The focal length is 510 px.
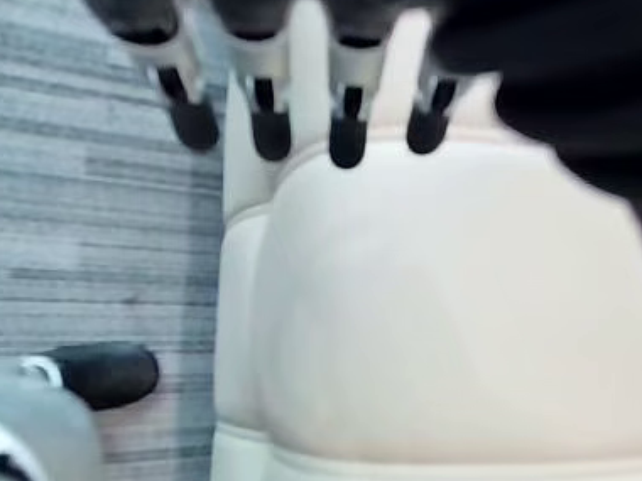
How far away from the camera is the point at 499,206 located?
248 millimetres

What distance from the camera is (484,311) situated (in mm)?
233

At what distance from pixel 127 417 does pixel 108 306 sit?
11.7 cm

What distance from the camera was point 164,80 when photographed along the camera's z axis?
0.380 feet

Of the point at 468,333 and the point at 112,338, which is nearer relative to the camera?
the point at 468,333

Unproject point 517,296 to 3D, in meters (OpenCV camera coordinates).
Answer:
(0.094, 0.027, 0.239)

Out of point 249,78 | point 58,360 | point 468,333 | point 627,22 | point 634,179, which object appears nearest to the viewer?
point 627,22

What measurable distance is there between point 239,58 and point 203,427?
1.682 feet

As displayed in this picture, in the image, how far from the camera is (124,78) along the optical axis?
601 millimetres

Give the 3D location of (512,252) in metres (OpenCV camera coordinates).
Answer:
(0.093, 0.006, 0.244)

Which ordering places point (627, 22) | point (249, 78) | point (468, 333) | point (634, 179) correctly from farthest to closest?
point (468, 333), point (249, 78), point (634, 179), point (627, 22)

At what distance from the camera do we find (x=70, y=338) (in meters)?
0.526

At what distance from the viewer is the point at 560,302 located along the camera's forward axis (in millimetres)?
245

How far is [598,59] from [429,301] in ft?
0.566

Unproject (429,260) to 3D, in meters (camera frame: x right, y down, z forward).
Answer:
(0.051, 0.010, 0.235)

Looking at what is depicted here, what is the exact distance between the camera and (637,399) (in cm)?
24.6

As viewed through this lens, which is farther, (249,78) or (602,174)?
(249,78)

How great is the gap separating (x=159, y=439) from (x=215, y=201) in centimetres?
26.7

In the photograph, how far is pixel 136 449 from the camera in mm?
526

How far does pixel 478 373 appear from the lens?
0.738 feet

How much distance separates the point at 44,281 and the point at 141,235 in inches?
4.05

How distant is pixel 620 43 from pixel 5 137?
0.612m

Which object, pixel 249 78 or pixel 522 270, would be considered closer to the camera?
pixel 249 78
